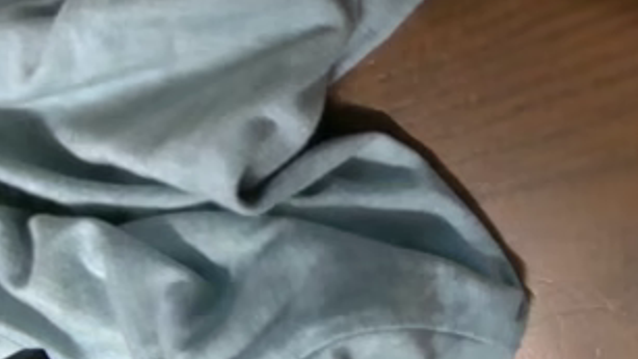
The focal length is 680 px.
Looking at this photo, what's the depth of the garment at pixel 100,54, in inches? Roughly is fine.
Around 9 in.
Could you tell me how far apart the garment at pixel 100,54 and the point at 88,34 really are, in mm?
roughly 7 mm
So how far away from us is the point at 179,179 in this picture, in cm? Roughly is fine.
About 21 cm from the camera.
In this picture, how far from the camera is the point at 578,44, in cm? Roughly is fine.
The camera is 18 cm from the point at 578,44.
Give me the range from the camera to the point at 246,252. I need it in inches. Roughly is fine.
Approximately 9 in.
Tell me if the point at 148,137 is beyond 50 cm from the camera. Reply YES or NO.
NO
